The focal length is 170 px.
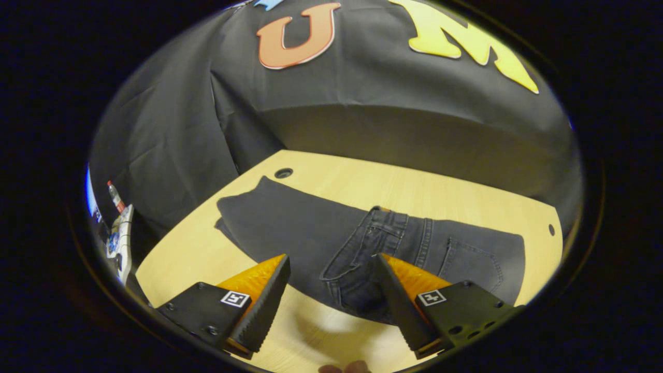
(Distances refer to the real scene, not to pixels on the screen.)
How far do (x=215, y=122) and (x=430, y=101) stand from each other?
74.0 cm

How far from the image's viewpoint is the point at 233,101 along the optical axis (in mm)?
486

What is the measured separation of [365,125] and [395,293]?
38.7cm

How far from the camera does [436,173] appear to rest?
0.376 m

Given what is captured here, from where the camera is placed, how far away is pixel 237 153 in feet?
2.115

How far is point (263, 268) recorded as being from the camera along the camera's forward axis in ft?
0.374

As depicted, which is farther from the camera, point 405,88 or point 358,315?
point 405,88

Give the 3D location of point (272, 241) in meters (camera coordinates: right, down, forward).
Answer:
(-0.093, 0.091, 0.241)

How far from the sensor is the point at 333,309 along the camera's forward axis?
15.0 cm

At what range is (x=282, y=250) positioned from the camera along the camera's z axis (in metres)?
0.222

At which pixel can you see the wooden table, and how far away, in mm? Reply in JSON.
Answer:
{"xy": [415, 191], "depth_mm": 329}

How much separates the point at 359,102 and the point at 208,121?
59.7 cm

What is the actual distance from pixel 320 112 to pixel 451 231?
0.415 meters

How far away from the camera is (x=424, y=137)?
12.62 inches

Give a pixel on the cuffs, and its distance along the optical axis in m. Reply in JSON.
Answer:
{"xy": [238, 206], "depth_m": 0.324}

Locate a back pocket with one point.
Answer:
[469, 259]

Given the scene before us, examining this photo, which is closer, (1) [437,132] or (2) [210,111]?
(1) [437,132]

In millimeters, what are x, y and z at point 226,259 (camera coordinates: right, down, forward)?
(-181, 134, 220)

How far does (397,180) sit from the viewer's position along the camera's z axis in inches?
14.66

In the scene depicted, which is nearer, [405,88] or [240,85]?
[405,88]
